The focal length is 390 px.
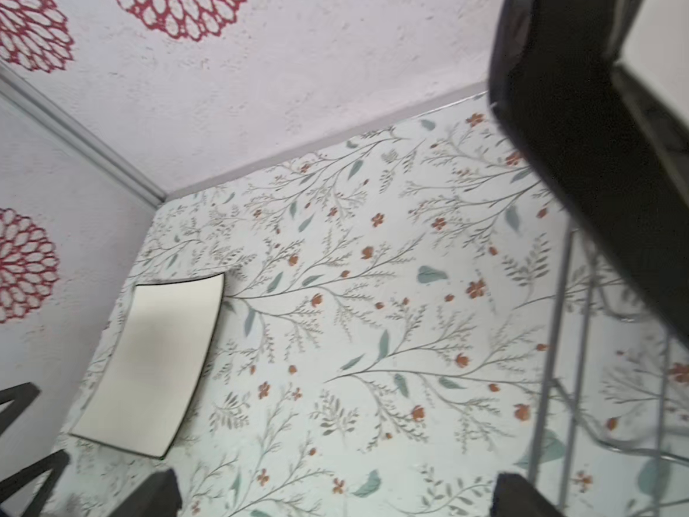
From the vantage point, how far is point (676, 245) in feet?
0.564

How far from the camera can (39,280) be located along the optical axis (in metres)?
0.638

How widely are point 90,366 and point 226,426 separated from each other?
349 mm

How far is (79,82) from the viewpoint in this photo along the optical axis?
61.2 centimetres

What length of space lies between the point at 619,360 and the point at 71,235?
800mm

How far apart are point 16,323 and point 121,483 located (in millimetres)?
332

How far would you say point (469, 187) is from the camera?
39.8 centimetres

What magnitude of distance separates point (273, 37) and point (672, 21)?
0.475 m

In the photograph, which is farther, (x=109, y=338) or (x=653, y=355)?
(x=109, y=338)

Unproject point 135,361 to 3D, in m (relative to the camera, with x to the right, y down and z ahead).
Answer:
(-0.304, 0.140, 0.557)

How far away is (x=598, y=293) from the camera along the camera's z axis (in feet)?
0.951

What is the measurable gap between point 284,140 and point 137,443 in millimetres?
455

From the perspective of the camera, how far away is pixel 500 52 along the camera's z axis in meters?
0.125

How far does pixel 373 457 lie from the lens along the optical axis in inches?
12.40

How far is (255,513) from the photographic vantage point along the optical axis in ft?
1.131

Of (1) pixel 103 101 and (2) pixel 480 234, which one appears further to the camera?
(1) pixel 103 101

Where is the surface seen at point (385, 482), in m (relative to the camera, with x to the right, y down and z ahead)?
(0.032, 0.164, 0.301)

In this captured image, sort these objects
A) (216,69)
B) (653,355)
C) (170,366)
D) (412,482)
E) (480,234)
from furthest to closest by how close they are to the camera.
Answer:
(216,69) > (170,366) > (480,234) > (412,482) > (653,355)

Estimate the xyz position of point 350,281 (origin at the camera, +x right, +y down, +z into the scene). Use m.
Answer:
(0.006, 0.024, 0.419)

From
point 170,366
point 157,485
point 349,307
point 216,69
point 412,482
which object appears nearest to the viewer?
point 157,485

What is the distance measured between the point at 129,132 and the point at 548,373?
719 mm

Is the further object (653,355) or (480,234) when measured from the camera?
(480,234)

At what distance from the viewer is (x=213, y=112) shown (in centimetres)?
61.7
